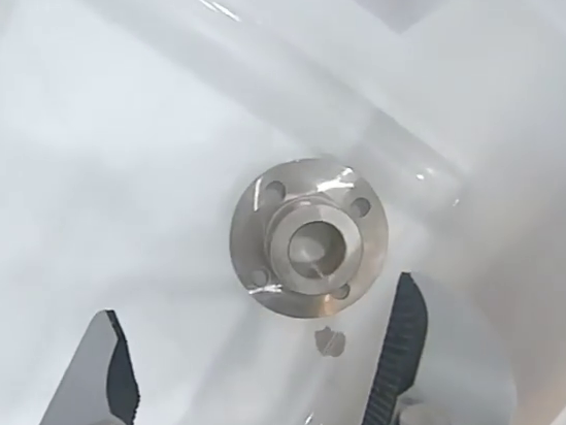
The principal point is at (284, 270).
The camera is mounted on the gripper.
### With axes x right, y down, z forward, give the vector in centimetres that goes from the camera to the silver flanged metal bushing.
1.1, -2.0, 17.4

